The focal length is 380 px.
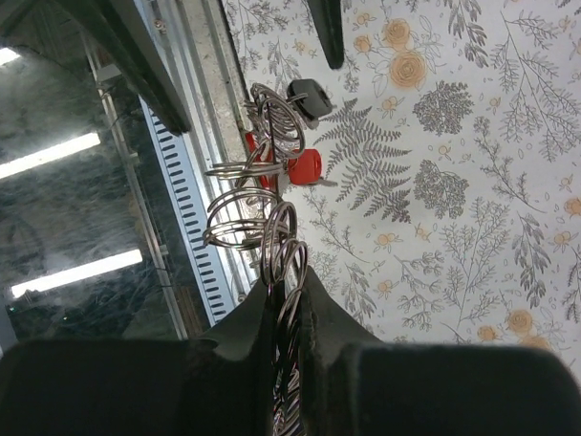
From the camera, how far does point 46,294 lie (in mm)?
526

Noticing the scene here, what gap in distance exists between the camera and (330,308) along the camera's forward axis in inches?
3.76

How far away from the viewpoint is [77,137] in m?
0.487

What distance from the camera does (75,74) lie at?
0.476 m

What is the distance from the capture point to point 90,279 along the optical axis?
512 millimetres

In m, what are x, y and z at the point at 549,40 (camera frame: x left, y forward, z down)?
(-0.273, 0.391, -0.187)

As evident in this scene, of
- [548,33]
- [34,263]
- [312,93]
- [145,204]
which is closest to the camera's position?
[312,93]

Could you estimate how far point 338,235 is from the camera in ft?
1.483

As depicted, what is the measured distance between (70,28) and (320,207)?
38.8cm

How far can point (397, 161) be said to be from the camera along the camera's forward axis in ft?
1.413

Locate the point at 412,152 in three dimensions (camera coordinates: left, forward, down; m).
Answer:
(-0.139, 0.427, -0.075)

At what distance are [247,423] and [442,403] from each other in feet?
0.104

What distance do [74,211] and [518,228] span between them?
557mm

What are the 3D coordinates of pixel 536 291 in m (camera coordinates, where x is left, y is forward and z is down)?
(-0.284, 0.426, 0.084)

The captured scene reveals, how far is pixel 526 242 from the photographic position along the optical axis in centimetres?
42.1

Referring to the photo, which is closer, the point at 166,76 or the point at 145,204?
the point at 166,76

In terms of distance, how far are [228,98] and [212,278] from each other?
8.88 inches

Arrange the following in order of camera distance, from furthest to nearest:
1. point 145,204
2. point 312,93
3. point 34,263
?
1. point 34,263
2. point 145,204
3. point 312,93

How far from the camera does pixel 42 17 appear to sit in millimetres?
473

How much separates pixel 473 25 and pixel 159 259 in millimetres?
463

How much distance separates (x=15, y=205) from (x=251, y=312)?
0.564 meters

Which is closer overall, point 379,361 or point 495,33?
point 379,361
